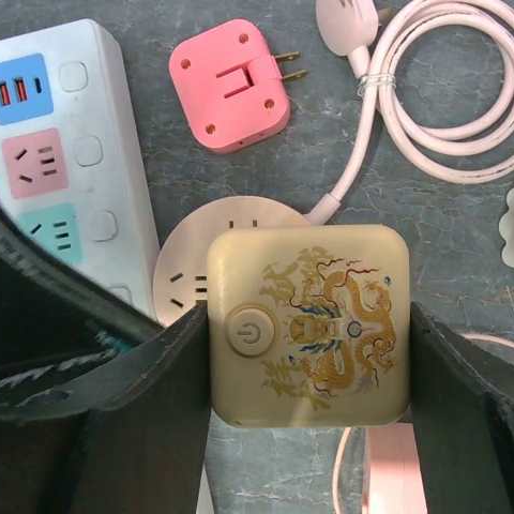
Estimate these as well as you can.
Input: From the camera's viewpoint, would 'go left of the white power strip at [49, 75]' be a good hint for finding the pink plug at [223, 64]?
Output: no
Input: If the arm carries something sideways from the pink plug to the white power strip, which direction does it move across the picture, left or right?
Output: left
